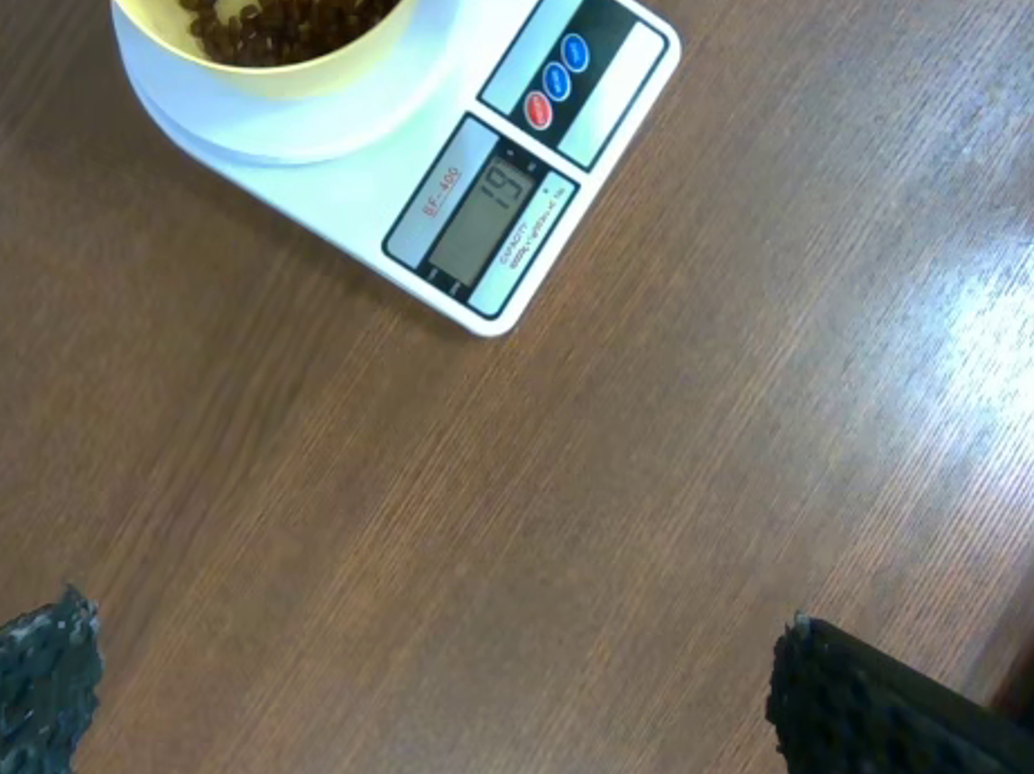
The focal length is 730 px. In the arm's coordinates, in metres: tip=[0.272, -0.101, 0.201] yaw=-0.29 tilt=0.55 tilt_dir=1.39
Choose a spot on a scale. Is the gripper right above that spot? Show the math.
Scale: pixel (438, 167)
Where the gripper would land: (476, 522)
Gap right in the picture ≈ -0.015 m
Gap up in the picture ≈ 0.143 m
Picture right, in the arm's axes = (cos(yaw), sin(yaw)) = (cos(-0.29), sin(-0.29)) = (0.958, -0.286)
Picture up, in the arm's axes = (-sin(yaw), cos(yaw)) = (0.286, 0.958)
Move = gap right × picture right + gap up × picture up = -0.015 × (0.958, -0.286) + 0.143 × (0.286, 0.958) = (0.027, 0.141) m
Target = tip + move = (0.272, -0.101) + (0.027, 0.141) = (0.299, 0.040) m
Distance to move = √(0.027² + 0.141²) = 0.144 m
Lined up (within 0.02 m)? 0.144 ≥ 0.02, so no
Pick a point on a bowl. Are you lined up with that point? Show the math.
Bowl: pixel (319, 77)
Where the gripper would land: (476, 522)
Gap right in the picture ≈ -0.054 m
Gap up in the picture ≈ 0.156 m
Picture right, in the arm's axes = (cos(yaw), sin(yaw)) = (cos(-0.29), sin(-0.29)) = (0.958, -0.286)
Picture up, in the arm's axes = (-sin(yaw), cos(yaw)) = (0.286, 0.958)
Move = gap right × picture right + gap up × picture up = -0.054 × (0.958, -0.286) + 0.156 × (0.286, 0.958) = (-0.007, 0.165) m
Target = tip + move = (0.272, -0.101) + (-0.007, 0.165) = (0.265, 0.064) m
Distance to move = √((-0.007)² + 0.165²) = 0.165 m
Lined up (within 0.02 m)? 0.165 ≥ 0.02, so no
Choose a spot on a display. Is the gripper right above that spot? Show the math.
Display: pixel (499, 198)
Where the gripper would land: (476, 522)
Gap right in the picture ≈ 0.009 m
Gap up in the picture ≈ 0.131 m
Picture right, in the arm's axes = (cos(yaw), sin(yaw)) = (cos(-0.29), sin(-0.29)) = (0.958, -0.286)
Picture up, in the arm's axes = (-sin(yaw), cos(yaw)) = (0.286, 0.958)
Move = gap right × picture right + gap up × picture up = 0.009 × (0.958, -0.286) + 0.131 × (0.286, 0.958) = (0.046, 0.123) m
Target = tip + move = (0.272, -0.101) + (0.046, 0.123) = (0.318, 0.022) m
Distance to move = √(0.046² + 0.123²) = 0.131 m
Lined up (within 0.02 m)? 0.131 ≥ 0.02, so no
